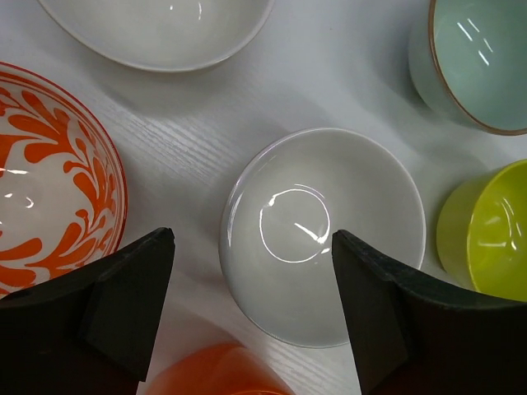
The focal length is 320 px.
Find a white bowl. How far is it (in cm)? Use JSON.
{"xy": [321, 181], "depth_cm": 22.9}
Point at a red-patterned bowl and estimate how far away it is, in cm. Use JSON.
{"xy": [62, 184], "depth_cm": 17.8}
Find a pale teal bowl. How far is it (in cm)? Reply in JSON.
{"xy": [467, 49], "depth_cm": 23.4}
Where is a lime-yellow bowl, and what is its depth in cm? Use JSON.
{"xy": [482, 225], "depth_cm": 26.1}
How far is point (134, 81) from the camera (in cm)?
19.8
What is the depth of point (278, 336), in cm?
16.0
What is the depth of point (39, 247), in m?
0.17
